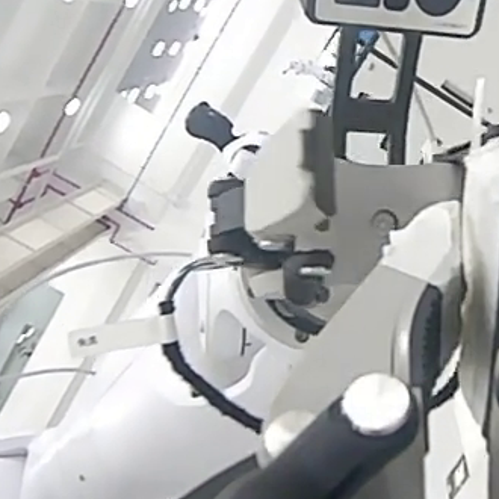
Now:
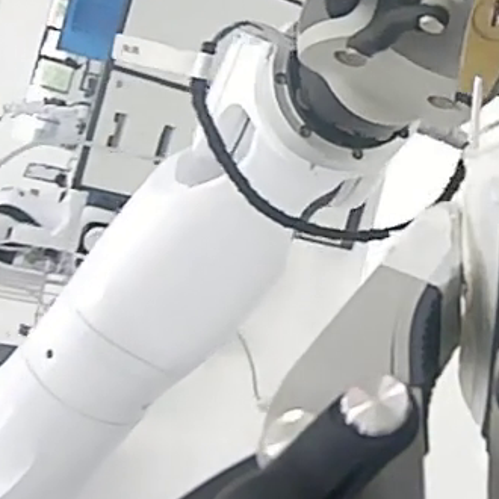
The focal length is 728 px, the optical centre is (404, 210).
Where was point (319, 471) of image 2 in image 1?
on the gripper
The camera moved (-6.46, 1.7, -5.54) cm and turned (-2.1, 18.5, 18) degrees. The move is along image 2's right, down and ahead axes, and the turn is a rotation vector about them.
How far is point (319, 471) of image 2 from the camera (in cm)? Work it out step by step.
Match in image 1: it moves with the camera, so can't triangulate
Depth ≈ 8.1 cm
